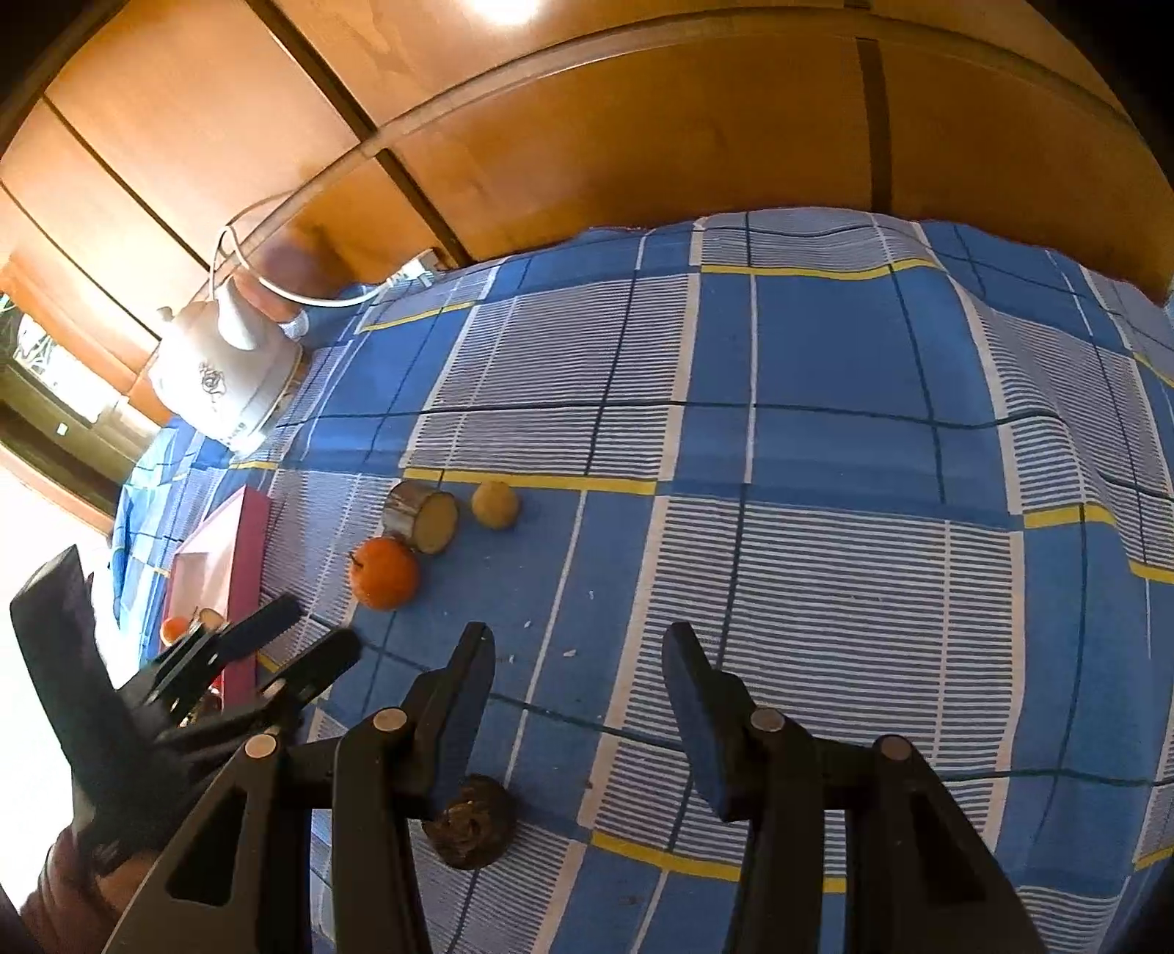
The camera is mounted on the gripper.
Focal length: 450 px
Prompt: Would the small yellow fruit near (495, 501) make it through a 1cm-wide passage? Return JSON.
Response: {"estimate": false}

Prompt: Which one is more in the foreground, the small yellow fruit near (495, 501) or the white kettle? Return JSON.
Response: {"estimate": "small yellow fruit"}

